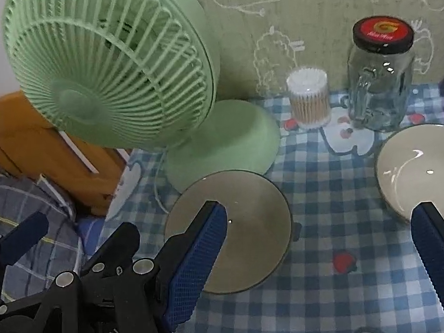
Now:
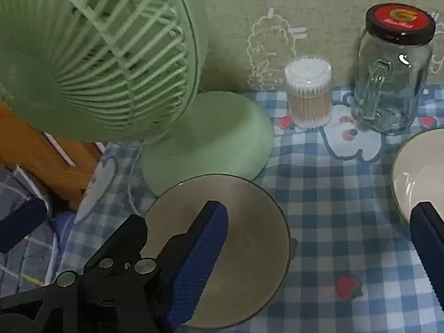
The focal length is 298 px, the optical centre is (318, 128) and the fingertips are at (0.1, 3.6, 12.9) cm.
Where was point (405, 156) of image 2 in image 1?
[388, 150]
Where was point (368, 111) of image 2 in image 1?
[358, 112]
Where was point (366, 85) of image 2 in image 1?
[355, 90]
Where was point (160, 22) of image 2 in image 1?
[178, 48]
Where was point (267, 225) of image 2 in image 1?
[274, 210]
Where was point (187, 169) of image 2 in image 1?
[206, 167]
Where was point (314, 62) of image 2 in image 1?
[312, 71]
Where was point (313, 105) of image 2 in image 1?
[312, 109]
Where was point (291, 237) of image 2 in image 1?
[294, 221]
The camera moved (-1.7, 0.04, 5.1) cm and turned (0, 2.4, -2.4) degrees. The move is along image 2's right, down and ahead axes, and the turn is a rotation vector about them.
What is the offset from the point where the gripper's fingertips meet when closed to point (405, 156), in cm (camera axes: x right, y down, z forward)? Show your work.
Same point in image 1: (388, 150)
Lens distortion: small
With the camera's turn undone = (388, 150) rotated by (0, -2.4, 2.4) degrees = (374, 152)
Disparity in x = 374 − 405 = -31 px
Pixels from centre = 374 − 318 = 56 px
Depth = (focal length × move right − pixels from centre × move ahead) / disparity = (298 × (-1.7) − 56 × 5.1) / (-31) = (-506.6 − 285.6) / (-31) = -792.2 / (-31) = 25.6 cm
Right of the camera ≈ 7.7 cm
Down from the camera ≈ 2.5 cm
From the fingertips = (right, down, depth) − fingertips = (7.7, 2.5, 25.6) − (0.1, 3.6, 12.9) = (7.6, -1.1, 12.7) cm
Is that point where the fingertips would close? no
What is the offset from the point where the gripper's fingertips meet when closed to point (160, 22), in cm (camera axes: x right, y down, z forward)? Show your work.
Same point in image 1: (178, 48)
Lens distortion: too large to triangulate
Depth by eye ≈ 12.5 cm
Right of the camera ≈ -7.8 cm
Down from the camera ≈ -5.2 cm
From the fingertips = (right, down, depth) − fingertips = (-7.8, -5.2, 12.5) − (0.1, 3.6, 12.9) = (-7.9, -8.8, -0.4) cm
Is that point where the fingertips would close? no
